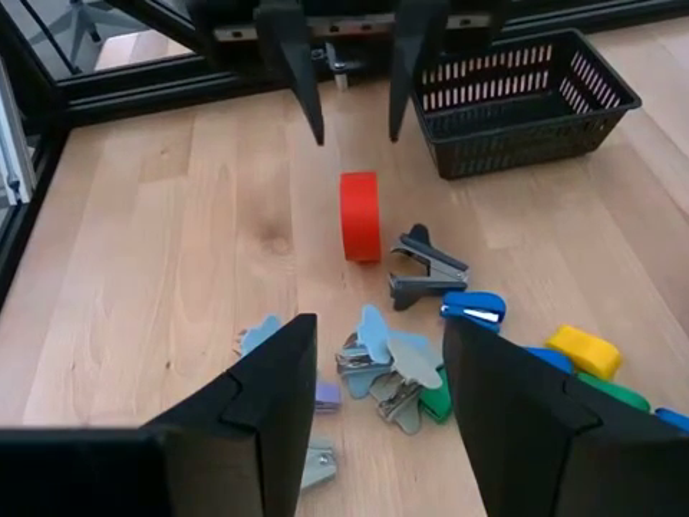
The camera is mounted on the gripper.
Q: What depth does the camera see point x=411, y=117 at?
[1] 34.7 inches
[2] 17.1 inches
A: [2]
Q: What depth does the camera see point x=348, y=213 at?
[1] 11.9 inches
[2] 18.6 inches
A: [1]
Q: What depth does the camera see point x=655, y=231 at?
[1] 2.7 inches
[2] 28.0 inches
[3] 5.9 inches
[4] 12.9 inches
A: [4]
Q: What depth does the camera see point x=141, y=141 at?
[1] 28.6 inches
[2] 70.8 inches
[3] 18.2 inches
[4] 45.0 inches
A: [3]
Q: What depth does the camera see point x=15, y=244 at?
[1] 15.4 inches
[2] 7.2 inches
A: [1]
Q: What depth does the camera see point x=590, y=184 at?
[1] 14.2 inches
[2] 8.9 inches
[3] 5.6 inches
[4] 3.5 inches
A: [1]
